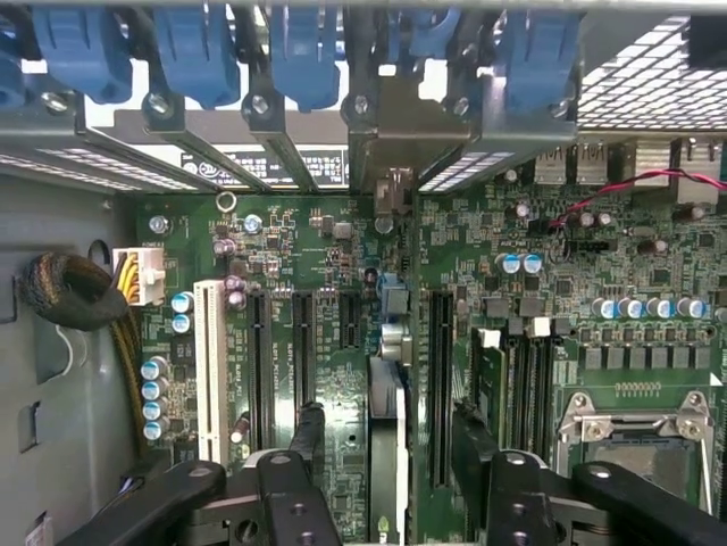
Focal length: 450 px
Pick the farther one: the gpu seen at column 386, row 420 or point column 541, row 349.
point column 541, row 349
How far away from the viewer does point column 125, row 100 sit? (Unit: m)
about 0.086 meters
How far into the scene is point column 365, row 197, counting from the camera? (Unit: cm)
about 20.0 centimeters
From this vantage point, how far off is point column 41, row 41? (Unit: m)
about 0.075 meters
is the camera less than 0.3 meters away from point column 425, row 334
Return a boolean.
true
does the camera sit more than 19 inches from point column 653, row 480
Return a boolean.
false
